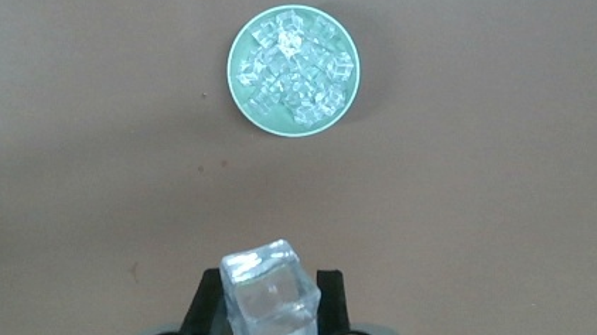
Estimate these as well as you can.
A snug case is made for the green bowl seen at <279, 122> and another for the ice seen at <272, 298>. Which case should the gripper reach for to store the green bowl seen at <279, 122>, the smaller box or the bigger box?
The bigger box.
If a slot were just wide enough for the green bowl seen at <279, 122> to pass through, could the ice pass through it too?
Yes.
